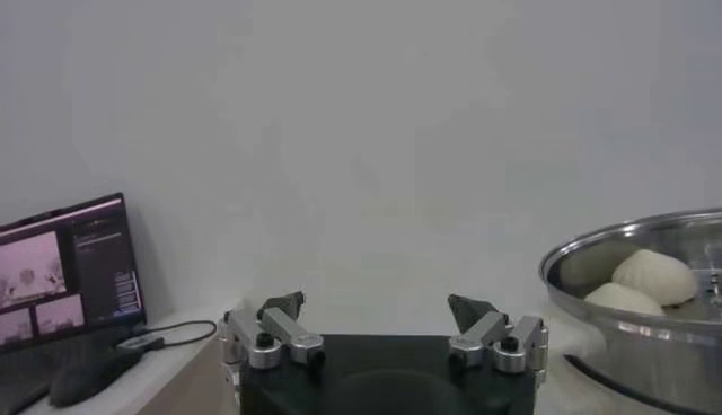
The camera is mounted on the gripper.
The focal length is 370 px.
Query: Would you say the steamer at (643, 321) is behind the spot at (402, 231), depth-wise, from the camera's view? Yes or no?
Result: No.
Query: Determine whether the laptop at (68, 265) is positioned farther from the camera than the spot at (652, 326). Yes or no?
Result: Yes.
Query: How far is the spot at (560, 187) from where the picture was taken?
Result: The spot at (560, 187) sits about 63.9 centimetres away.
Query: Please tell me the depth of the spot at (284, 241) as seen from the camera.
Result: 70.6 centimetres from the camera.
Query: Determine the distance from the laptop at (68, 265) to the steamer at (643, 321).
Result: 92.4 centimetres or so.
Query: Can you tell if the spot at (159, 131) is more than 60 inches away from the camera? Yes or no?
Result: No.
